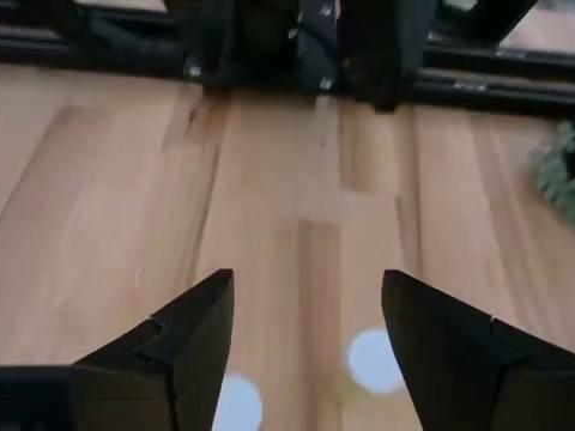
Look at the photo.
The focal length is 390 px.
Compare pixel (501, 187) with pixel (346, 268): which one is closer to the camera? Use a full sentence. Between pixel (501, 187) and pixel (346, 268), the lens is nearest to pixel (346, 268).
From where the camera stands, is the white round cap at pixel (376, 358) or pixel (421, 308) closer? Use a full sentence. Between the white round cap at pixel (376, 358) and pixel (421, 308), the one closer to the camera is pixel (421, 308).
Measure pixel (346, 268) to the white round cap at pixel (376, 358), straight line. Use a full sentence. The Euclidean distance from pixel (346, 268) to the white round cap at pixel (376, 358) measures 9.4 centimetres.
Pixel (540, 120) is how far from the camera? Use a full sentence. The depth of pixel (540, 120) is 34.9 centimetres.
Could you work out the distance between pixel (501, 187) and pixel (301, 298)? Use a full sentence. The segment joining pixel (501, 187) and pixel (301, 298) has a length of 18.5 centimetres.
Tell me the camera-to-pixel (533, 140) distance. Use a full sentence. Along the camera's viewing axis, pixel (533, 140) is 33.5 centimetres out.
